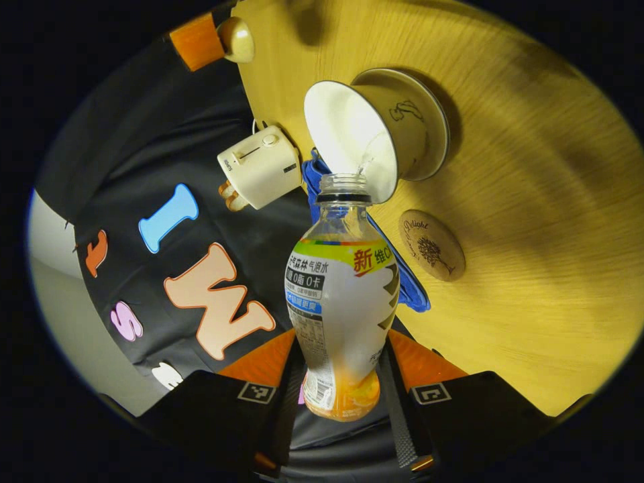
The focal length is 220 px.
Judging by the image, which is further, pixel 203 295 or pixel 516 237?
pixel 203 295

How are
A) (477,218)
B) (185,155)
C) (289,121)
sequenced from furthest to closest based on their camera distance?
(185,155) > (289,121) > (477,218)

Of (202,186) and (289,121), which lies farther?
(202,186)

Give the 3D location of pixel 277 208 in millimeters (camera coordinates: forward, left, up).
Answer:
(696, 150, 125)

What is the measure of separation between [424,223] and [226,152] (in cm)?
41.6

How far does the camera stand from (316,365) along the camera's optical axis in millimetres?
94

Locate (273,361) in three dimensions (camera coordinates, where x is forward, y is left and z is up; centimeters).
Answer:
(8.5, 2.5, -6.4)

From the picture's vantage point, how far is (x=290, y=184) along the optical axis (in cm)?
51.5

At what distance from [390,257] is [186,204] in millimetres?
751

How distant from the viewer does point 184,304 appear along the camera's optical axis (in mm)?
615

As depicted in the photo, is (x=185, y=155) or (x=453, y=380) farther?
(x=185, y=155)

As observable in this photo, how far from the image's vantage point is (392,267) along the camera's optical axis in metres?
0.09

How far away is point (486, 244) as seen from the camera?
0.13 metres

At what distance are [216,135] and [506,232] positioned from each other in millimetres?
841

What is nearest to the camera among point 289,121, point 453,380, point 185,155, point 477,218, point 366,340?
point 453,380

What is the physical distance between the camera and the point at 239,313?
623 millimetres

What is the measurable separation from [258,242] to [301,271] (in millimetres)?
635

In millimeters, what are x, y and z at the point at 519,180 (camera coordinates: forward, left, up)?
(73, -103, 39)

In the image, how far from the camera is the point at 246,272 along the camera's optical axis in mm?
665

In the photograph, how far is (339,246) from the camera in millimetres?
84

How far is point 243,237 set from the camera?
27.00 inches

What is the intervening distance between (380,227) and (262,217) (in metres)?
0.50

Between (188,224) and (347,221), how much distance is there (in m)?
0.73
